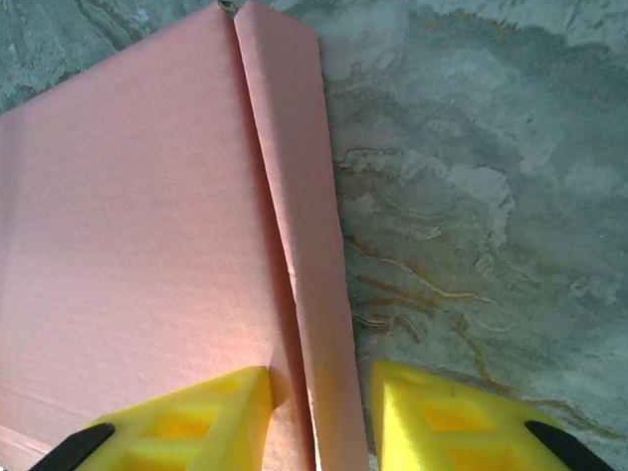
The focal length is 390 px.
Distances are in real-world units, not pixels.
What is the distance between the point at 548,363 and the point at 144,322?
0.103 meters

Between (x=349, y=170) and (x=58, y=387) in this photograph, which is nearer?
(x=349, y=170)

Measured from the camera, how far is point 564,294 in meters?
0.077

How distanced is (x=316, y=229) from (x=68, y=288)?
0.096m

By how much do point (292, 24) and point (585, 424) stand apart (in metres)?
0.106

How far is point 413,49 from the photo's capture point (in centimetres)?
8.2

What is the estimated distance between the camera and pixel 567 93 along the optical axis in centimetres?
6.9

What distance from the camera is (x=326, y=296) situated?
9.3 cm

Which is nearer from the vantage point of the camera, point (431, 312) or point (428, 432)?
point (428, 432)

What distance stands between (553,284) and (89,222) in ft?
0.410

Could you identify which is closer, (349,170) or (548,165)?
(548,165)

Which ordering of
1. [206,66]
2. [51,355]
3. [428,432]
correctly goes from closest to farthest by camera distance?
[428,432], [206,66], [51,355]

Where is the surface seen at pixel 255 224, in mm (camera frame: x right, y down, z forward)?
(-12, -2, 82)

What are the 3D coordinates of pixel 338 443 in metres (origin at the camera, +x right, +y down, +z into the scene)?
(0.006, 0.052, 0.096)

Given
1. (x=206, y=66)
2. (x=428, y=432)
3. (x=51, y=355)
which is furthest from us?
(x=51, y=355)

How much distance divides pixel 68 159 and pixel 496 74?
0.119 metres

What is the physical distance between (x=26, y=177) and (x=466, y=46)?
0.144 m

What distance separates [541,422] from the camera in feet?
0.205

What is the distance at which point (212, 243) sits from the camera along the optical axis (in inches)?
3.56

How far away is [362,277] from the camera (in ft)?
0.344

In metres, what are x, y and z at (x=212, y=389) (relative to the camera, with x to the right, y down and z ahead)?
(-0.020, 0.031, 0.077)

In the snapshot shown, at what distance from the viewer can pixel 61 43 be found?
16.4 centimetres

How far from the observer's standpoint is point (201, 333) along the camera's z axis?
9.9 centimetres
